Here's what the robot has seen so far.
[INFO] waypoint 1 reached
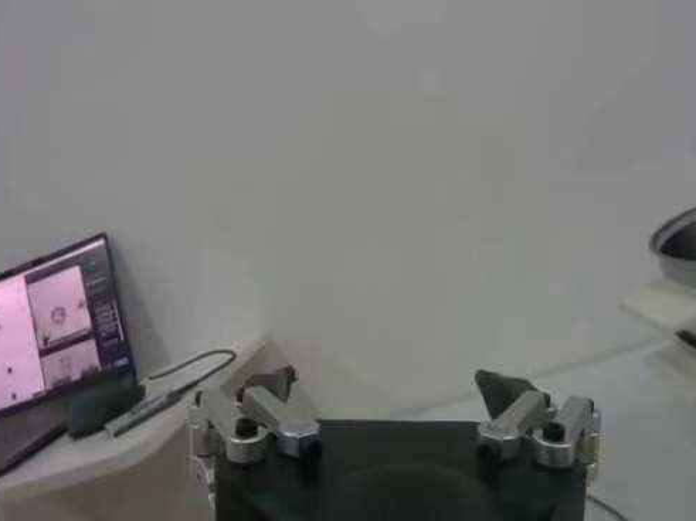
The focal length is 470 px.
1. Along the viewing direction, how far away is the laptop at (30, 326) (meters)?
Approx. 0.874 meters
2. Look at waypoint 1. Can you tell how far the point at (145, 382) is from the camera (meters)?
Approx. 0.711 meters
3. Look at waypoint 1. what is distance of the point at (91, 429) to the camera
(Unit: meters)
Approx. 0.567 meters
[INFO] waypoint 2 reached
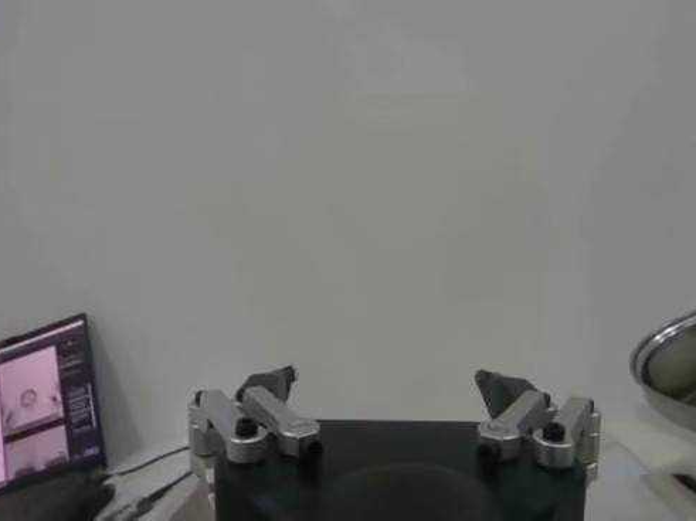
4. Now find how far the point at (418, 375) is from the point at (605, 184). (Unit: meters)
Approx. 0.392 meters
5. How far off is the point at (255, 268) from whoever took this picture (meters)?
Approx. 0.770 meters
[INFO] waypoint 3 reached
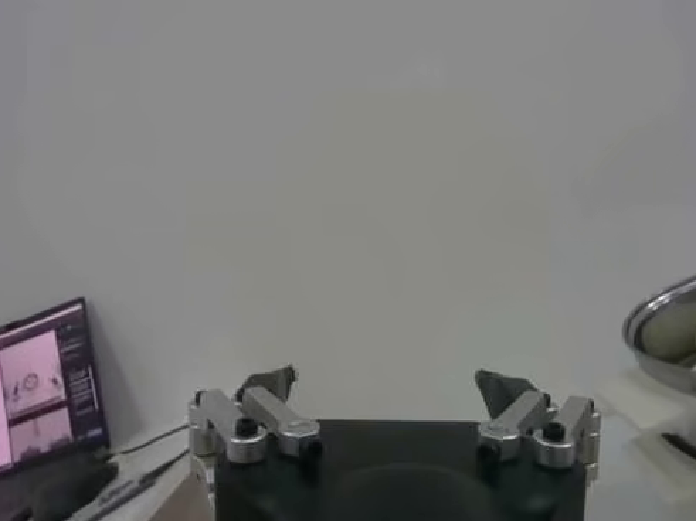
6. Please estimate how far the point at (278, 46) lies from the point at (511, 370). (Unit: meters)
Approx. 0.617 meters
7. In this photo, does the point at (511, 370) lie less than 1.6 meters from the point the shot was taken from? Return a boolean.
True
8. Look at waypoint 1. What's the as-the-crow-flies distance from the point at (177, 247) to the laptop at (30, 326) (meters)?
Approx. 0.323 meters
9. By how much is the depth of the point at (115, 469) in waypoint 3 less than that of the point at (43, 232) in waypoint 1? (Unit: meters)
0.276 meters
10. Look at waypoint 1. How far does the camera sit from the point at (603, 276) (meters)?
Approx. 0.665 meters
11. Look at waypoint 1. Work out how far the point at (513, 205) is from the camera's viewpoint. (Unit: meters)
Approx. 0.679 meters
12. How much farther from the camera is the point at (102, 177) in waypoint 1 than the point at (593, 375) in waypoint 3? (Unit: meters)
0.167 meters
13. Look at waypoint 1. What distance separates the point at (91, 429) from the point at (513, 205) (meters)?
Approx. 0.631 meters
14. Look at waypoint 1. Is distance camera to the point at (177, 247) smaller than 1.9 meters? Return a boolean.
True
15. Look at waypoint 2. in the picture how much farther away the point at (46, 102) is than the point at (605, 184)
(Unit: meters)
Approx. 0.196 meters
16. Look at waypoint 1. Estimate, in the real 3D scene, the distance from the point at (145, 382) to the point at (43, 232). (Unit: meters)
Approx. 0.399 meters
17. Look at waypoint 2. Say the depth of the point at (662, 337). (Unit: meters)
Approx. 0.446 meters
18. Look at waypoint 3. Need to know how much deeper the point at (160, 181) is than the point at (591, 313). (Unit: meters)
Approx. 0.129 meters
